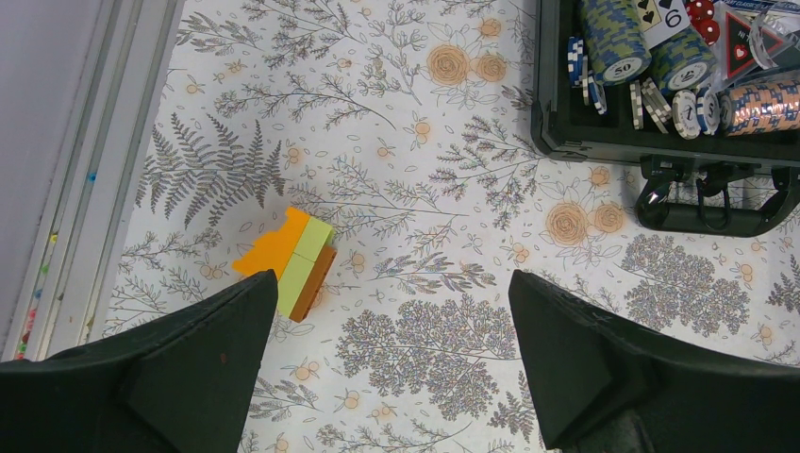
If the gripper moves 400 millimeters in the direction it points, is it still short of the card at (665, 18), or not? Format: JSON
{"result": false}
